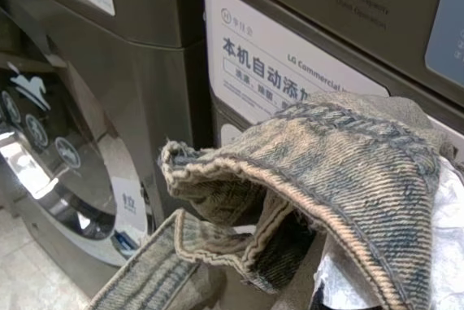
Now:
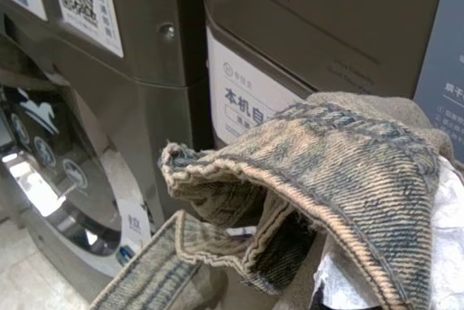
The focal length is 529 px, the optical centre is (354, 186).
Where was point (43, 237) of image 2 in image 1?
[38, 225]
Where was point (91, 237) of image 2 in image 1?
[84, 221]
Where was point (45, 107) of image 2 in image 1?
[36, 81]
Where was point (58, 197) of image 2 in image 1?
[51, 179]
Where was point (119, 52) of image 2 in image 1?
[110, 9]
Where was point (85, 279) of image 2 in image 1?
[81, 269]
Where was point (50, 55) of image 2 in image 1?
[39, 20]
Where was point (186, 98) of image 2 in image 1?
[182, 60]
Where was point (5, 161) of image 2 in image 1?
out of view
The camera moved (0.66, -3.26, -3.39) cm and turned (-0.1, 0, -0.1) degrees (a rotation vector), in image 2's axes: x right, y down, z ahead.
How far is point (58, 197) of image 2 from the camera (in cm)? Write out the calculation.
Same point in image 1: (51, 179)
Lens distortion: small
Without the rotation = (51, 179) rotated by (0.1, 0, 0.1) degrees = (51, 178)
Disparity in y = 178 - 197 = -19 px
Pixels from centre = 178 - 186 = -8 px
Depth = (focal length * move down - pixels from centre * move ahead) / disparity = (529 * (-3.26) - (-8) * (-3.39)) / (-19) = (-1724.54 - 27.12) / (-19) = -1751.66 / (-19) = 92.2 cm
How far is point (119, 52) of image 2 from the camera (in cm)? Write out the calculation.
Same point in image 1: (110, 9)
Lens distortion: small
Without the rotation = (110, 9) rotated by (0.1, 0, 0.1) degrees = (110, 8)
Disparity in y = 8 - 52 = -44 px
Pixels from centre = 8 - 186 = -178 px
Depth = (focal length * move down - pixels from centre * move ahead) / disparity = (529 * (-3.26) - (-178) * (-3.39)) / (-44) = (-1724.54 - 603.42) / (-44) = -2327.96 / (-44) = 52.9 cm
